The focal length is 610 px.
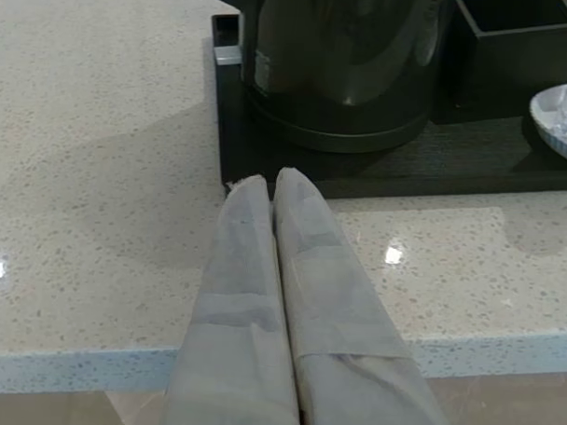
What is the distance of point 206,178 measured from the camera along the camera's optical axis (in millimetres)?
419

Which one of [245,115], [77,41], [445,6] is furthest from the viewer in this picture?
[77,41]

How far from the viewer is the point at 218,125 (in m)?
0.435

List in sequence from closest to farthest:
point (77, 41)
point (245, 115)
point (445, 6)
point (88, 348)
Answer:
point (88, 348) → point (445, 6) → point (245, 115) → point (77, 41)

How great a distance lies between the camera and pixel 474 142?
0.448 meters

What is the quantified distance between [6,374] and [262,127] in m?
0.234

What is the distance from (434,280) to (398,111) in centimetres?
11.4

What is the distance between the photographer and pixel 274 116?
41.5 centimetres

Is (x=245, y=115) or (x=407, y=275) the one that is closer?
(x=407, y=275)

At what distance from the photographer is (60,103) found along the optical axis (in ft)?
1.569

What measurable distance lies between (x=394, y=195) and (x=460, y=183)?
42mm

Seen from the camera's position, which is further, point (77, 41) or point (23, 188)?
point (77, 41)

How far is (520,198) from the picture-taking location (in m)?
0.418

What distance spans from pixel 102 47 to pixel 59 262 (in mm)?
263

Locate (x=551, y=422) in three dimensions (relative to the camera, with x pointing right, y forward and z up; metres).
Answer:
(0.514, 1.218, -0.407)

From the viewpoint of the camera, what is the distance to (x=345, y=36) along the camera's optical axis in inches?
14.18

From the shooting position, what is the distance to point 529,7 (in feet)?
1.619

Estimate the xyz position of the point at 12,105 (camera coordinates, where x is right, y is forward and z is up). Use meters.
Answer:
(-0.220, 0.474, 0.087)

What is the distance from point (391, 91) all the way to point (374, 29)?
47 millimetres

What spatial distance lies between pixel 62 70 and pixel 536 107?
38.0 centimetres

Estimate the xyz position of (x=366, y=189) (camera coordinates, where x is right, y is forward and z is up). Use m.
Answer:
(0.052, 0.403, 0.015)

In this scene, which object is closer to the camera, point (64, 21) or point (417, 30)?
point (417, 30)

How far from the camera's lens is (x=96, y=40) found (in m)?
0.555
